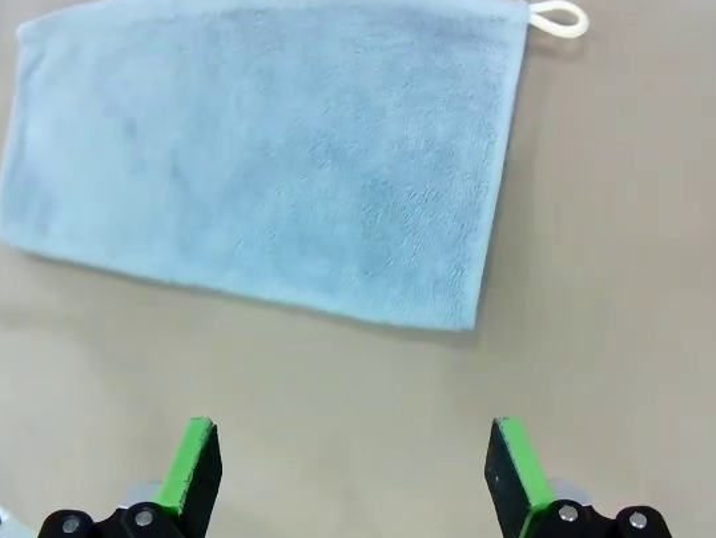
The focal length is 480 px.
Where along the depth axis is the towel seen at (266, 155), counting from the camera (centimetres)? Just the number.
25.2

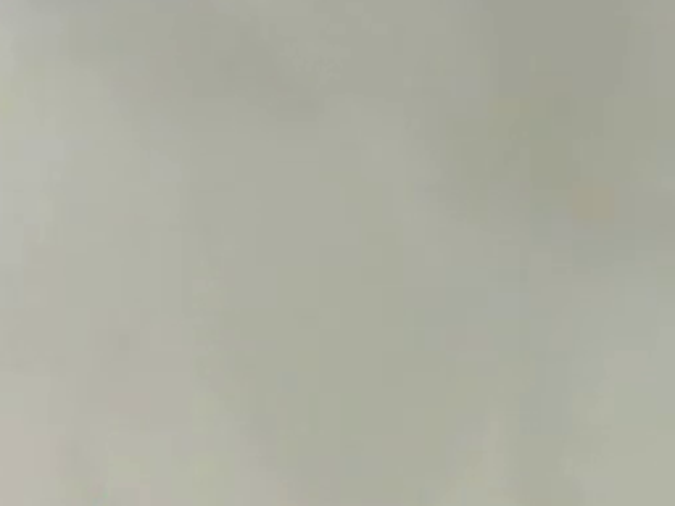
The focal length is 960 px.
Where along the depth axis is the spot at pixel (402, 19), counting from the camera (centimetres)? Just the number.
49.1

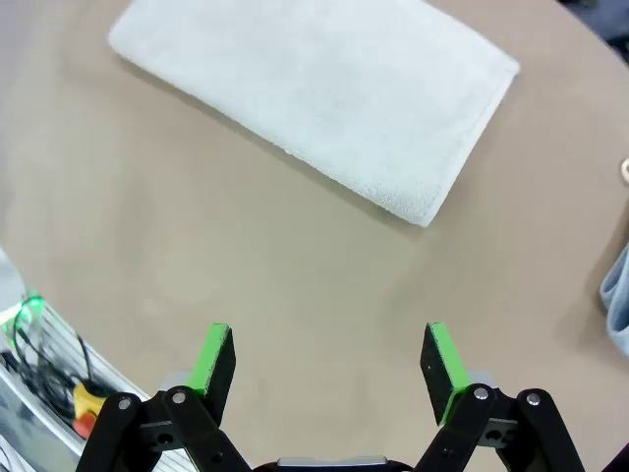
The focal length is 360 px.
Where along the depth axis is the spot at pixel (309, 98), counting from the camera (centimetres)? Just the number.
28.1

